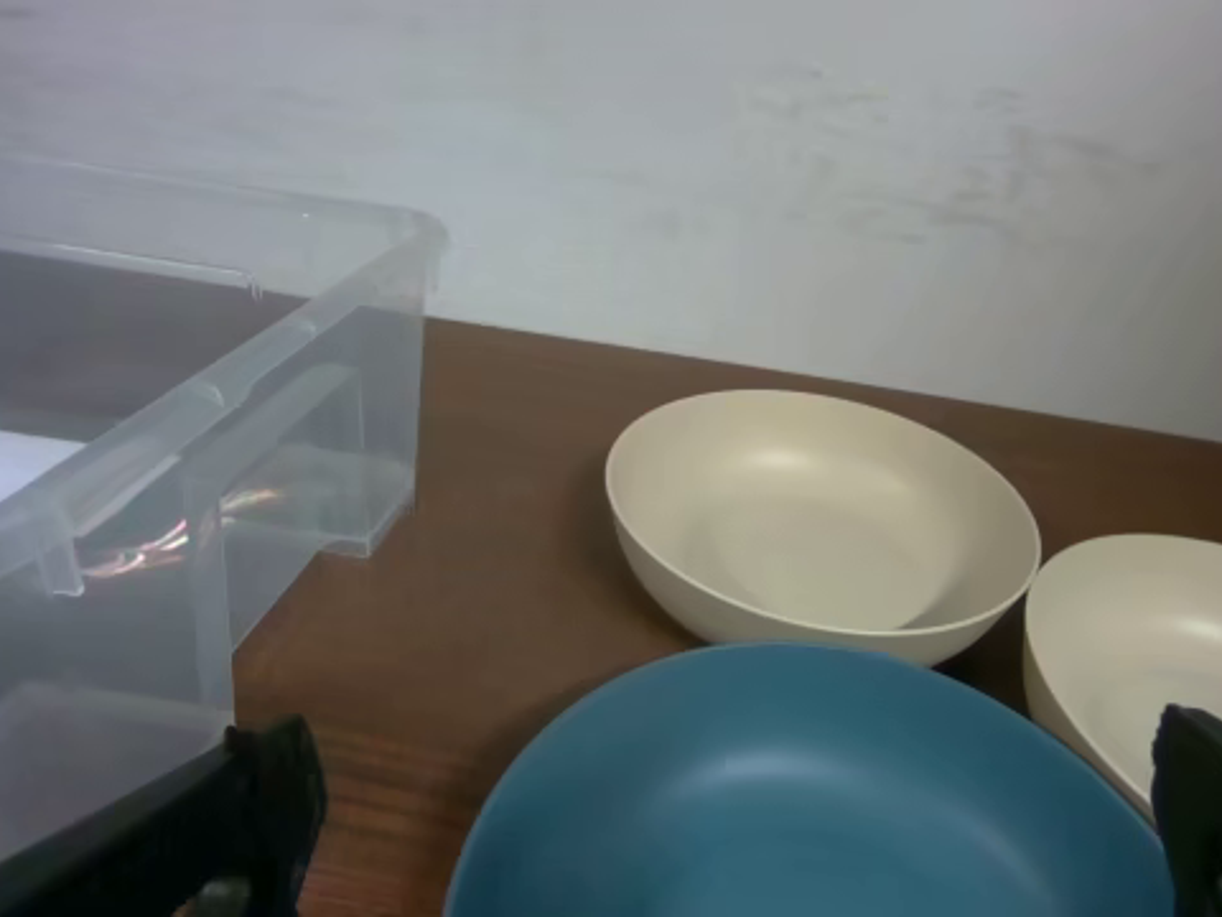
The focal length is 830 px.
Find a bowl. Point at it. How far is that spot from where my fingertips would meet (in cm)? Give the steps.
Where the fingertips would meet: pixel (716, 758), depth ≈ 9.5 cm
Bowl: pixel (823, 531), depth ≈ 43.7 cm
Ahead = object depth - fingertip depth = 43.7 - 9.5 = 34.2 cm
Right of the fingertips ≈ 5.6 cm
Down from the fingertips ≈ 0.5 cm
Total distance = sqrt(ahead^2 + right^2 + down^2) = sqrt(34.2^2 + 5.6^2 + 0.5^2) = 34.7 cm
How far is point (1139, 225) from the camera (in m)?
0.547
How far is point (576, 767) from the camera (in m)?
0.252
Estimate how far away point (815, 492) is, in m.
0.459
